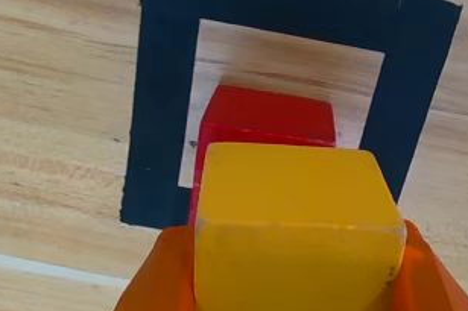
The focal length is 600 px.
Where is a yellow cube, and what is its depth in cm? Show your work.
Pixel: (298, 223)
Opposite edges: (195, 260), (397, 271)
Span in the image = sqrt((397 - 195)**2 + (271 - 260)**2) = 202 px
True span ~ 4.0 cm
Depth = focal length * true span / span in the image = 600 * 4.0 / 202 = 11.9 cm
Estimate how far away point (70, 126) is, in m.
0.217
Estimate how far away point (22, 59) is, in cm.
20.6
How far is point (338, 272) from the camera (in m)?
0.119
